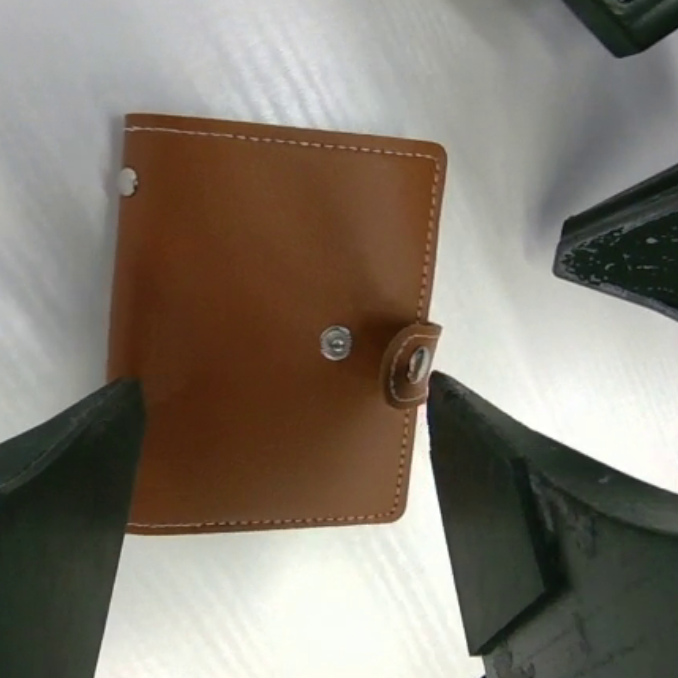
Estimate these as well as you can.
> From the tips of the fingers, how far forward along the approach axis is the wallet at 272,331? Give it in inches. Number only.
0.7
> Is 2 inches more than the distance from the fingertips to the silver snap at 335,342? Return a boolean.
true
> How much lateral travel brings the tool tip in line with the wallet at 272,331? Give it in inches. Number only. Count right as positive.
-0.1
